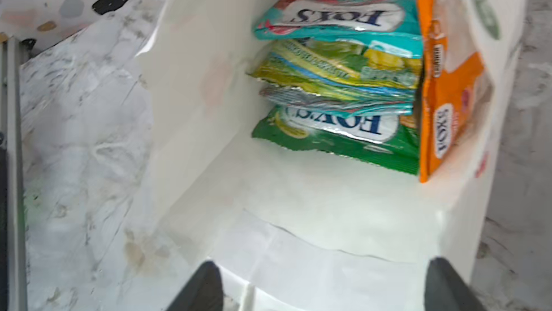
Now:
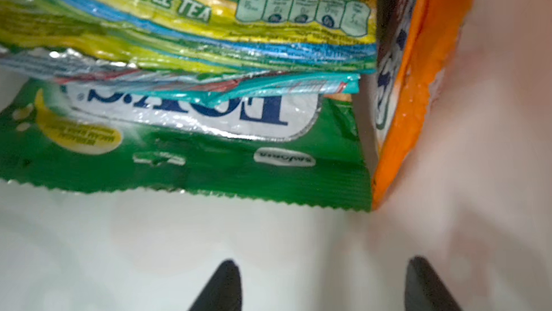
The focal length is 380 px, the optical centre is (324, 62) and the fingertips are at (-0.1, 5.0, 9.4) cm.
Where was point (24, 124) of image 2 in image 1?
[271, 123]
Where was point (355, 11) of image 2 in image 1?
[408, 76]
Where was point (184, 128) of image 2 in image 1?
[334, 132]
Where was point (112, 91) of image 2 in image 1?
[307, 111]
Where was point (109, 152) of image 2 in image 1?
[302, 138]
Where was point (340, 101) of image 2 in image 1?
[408, 126]
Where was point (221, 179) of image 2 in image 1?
[348, 151]
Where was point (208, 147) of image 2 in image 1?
[344, 141]
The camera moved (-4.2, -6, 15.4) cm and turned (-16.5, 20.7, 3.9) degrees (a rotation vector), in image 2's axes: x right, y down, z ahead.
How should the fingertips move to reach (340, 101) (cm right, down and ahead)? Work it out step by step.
Same point in image 1: (408, 126)
Lens distortion: small
Corrected for the turn = (408, 126) rotated by (16.5, -20.7, -3.9) degrees = (268, 13)
Parallax in y = 13 - 101 = -88 px
Pixels from centre = 13 - 62 = -49 px
Depth = (focal length * move down - pixels from centre * move ahead) / parallax = (380 * (-6) - (-49) * 15.4) / (-88) = (-2280 - (-754.6)) / (-88) = -1525.4 / (-88) = 17.3 cm
Right of the camera = (x - centre x) * depth / focal length = (340 - 324) * 17.3 / 380 = 0.7 cm
Down from the camera = (y - centre y) * depth / focal length = (101 - 62) * 17.3 / 380 = 1.8 cm
Offset = (right, down, depth) - fingertips = (0.7, 1.8, 17.3) - (-0.1, 5.0, 9.4) = (0.8, -3.2, 7.9) cm
If I closed now, would that point be between the fingertips? no
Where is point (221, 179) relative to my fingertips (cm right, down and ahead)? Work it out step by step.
Same point in image 1: (348, 151)
Lens distortion: small
Corrected for the turn = (348, 151) rotated by (16.5, -20.7, -3.9) degrees = (210, 43)
Parallax in y = 43 - 179 = -136 px
Pixels from centre = 43 - 62 = -19 px
Depth = (focal length * move down - pixels from centre * move ahead) / parallax = (380 * (-6) - (-19) * 15.4) / (-136) = (-2280 - (-292.6)) / (-136) = -1987.4 / (-136) = 14.6 cm
Right of the camera ~ -4.0 cm
Down from the camera ~ 4.2 cm
Offset = (right, down, depth) - fingertips = (-4.0, 4.2, 14.6) - (-0.1, 5.0, 9.4) = (-3.9, -0.8, 5.2) cm
If I closed now, would that point be between the fingertips? no
